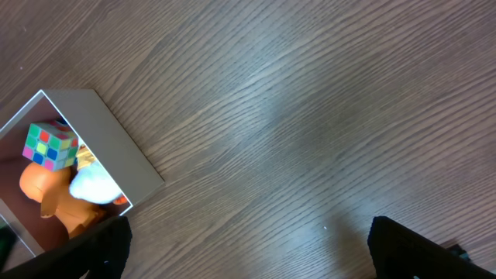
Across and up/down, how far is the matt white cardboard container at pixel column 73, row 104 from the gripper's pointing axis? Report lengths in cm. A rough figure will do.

24 cm left, then 3 cm down

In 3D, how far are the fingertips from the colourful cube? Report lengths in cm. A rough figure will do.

40 cm

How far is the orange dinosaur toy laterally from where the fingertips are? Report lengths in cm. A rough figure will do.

32 cm left

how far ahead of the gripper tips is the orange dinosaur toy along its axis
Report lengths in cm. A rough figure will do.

25 cm

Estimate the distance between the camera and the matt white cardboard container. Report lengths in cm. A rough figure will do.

35 cm

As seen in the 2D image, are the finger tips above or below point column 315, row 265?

above

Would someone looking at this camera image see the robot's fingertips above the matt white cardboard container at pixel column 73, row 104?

no

